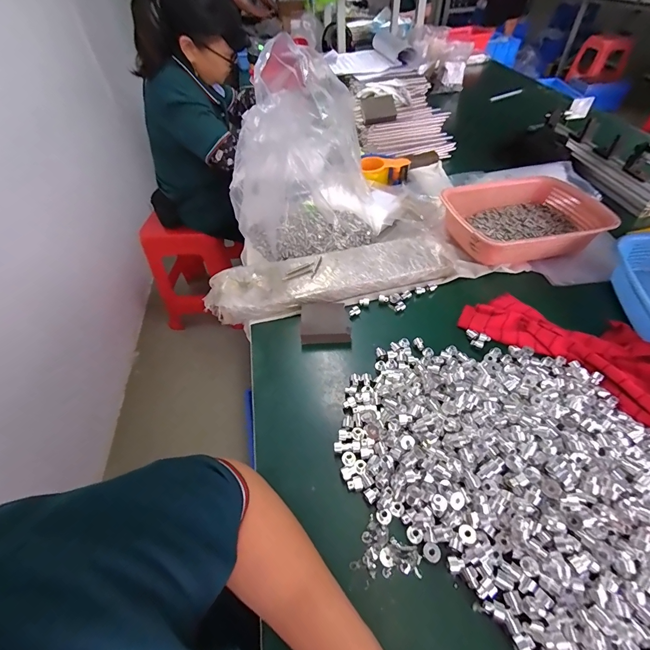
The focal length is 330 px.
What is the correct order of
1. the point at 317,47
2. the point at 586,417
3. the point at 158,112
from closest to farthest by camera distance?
the point at 586,417
the point at 158,112
the point at 317,47

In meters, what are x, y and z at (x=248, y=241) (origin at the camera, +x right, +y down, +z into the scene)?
(-0.172, -0.188, 0.746)

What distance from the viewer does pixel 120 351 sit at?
1.233m

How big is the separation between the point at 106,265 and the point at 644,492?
1.493m

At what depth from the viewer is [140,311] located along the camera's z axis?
1469mm

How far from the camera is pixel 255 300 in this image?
22.27 inches

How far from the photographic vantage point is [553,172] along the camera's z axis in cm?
81.2

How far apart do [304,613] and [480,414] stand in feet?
0.908

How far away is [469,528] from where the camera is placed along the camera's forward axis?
35.0 centimetres

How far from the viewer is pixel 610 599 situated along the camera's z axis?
1.012ft

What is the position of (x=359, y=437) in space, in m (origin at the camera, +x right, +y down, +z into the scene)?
(0.045, 0.146, 0.431)

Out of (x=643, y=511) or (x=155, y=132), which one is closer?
(x=643, y=511)

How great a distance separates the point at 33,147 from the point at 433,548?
4.080 feet

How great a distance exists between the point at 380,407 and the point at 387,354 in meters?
0.090

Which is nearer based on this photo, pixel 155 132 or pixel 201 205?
pixel 155 132

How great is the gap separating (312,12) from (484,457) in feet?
5.842

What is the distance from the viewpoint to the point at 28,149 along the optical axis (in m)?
0.846

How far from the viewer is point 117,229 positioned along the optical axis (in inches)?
53.63

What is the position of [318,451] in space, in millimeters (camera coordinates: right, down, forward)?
(-8, 166, 435)

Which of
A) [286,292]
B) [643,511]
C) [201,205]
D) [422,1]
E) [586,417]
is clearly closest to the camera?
[643,511]

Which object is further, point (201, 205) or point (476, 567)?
point (201, 205)

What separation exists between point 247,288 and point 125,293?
39.89 inches

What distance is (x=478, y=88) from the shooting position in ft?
4.929
